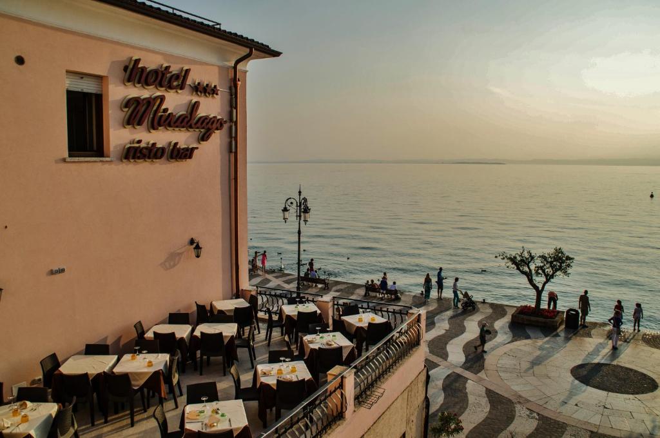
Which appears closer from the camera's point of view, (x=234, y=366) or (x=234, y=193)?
(x=234, y=366)

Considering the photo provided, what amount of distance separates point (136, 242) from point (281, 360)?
4.76 metres

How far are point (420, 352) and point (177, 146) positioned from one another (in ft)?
27.6

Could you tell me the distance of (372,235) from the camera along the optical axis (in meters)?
75.4

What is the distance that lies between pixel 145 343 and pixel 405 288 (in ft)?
116

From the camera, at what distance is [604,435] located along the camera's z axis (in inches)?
532

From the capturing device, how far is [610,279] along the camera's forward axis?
169 ft

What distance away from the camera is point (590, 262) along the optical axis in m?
59.8

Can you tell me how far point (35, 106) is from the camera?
31.0 ft

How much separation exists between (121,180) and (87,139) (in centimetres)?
118

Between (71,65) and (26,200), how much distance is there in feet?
9.77

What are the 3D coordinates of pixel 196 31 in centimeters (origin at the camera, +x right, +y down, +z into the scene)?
(-352, -494, 1259)

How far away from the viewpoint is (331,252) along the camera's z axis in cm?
6309

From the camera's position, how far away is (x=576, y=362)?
18.4 m

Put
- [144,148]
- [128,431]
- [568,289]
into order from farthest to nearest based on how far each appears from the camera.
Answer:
[568,289] → [144,148] → [128,431]

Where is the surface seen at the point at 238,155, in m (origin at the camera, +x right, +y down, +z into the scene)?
(-2.84, -1.99, 14.92)

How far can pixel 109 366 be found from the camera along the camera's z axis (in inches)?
377

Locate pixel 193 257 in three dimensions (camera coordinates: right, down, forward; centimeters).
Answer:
(-391, 109, 1373)

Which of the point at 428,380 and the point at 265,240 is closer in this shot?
the point at 428,380

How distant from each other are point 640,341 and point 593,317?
59.4 ft

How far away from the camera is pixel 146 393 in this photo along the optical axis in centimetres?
966

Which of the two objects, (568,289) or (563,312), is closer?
(563,312)

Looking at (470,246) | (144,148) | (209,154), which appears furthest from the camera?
(470,246)
